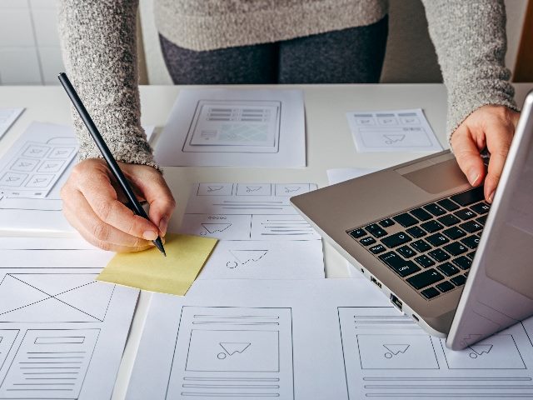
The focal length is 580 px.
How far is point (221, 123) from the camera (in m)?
0.873
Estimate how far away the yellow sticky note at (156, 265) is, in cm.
58.0
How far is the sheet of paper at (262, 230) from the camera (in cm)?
64.4
